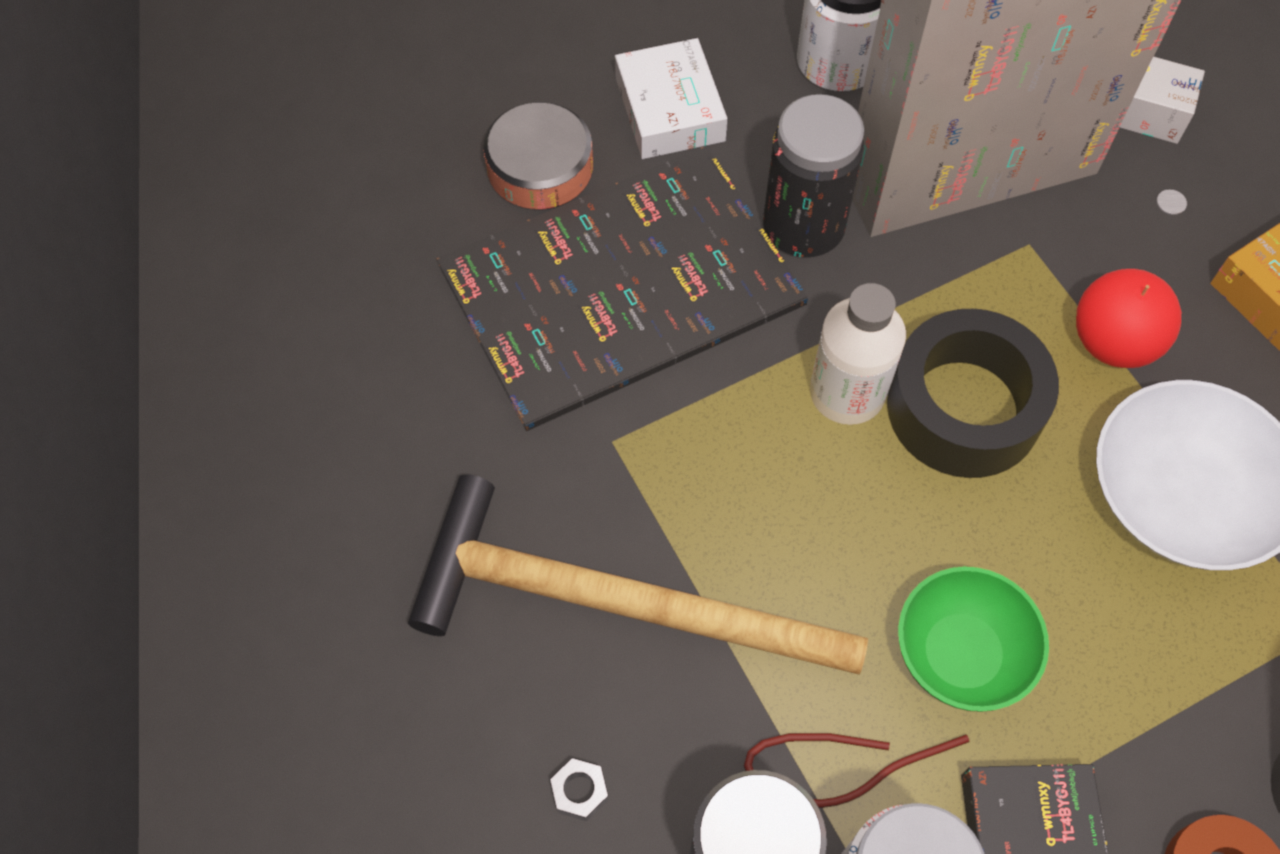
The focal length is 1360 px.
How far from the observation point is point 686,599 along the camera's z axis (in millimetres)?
908

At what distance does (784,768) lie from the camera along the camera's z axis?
2.895 feet

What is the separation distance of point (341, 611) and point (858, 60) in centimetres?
58.9

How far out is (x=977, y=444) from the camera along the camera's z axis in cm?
93.2

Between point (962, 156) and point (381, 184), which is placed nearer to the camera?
point (962, 156)

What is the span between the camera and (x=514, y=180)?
1051 millimetres

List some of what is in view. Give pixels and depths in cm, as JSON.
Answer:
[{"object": "coin", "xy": [1171, 202], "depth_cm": 107.7}, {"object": "jar", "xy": [813, 175], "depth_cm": 96.3}]

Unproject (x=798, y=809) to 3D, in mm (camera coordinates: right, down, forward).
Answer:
(89, 214, 763)

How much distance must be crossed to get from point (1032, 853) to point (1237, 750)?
166 mm

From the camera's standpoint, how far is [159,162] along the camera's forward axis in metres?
1.101

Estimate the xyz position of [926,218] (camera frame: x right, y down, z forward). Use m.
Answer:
(0.225, -0.163, 1.068)

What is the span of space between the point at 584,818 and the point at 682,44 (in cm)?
62.0

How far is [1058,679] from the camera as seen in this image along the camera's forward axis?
0.907 m

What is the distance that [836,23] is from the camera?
41.64 inches

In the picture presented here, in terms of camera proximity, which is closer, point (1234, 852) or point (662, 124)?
point (1234, 852)

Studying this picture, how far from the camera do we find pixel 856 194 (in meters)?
1.069

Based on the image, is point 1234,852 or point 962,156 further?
point 962,156

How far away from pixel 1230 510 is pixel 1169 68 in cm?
37.1
